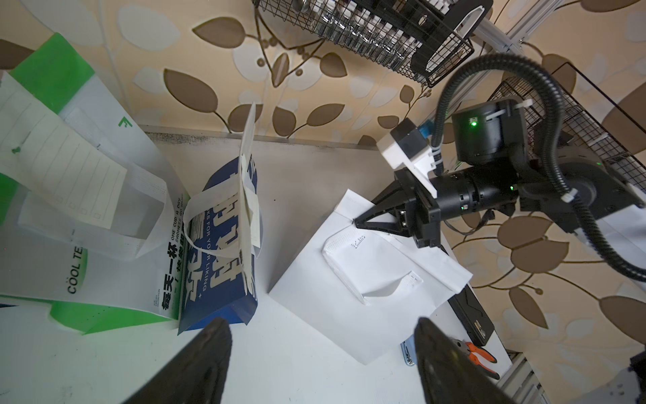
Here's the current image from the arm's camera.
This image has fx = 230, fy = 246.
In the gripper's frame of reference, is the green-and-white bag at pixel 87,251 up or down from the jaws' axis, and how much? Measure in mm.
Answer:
40 millimeters down.
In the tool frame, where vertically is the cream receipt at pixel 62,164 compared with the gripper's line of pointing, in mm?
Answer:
27 millimeters up.
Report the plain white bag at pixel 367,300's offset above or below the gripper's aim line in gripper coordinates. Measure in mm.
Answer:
184 millimeters down.
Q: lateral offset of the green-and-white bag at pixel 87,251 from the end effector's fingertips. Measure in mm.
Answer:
209 millimeters left.
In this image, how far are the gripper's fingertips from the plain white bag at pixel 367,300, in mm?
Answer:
261 millimeters.
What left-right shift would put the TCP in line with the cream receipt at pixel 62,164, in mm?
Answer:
221 millimeters left.
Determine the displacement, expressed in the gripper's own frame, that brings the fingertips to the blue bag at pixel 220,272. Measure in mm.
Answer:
123 millimeters left, 108 millimeters down and 146 millimeters forward.
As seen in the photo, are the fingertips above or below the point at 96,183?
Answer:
Below.
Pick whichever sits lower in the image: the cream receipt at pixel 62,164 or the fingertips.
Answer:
The fingertips.
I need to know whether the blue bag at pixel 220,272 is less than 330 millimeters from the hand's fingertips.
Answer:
Yep.
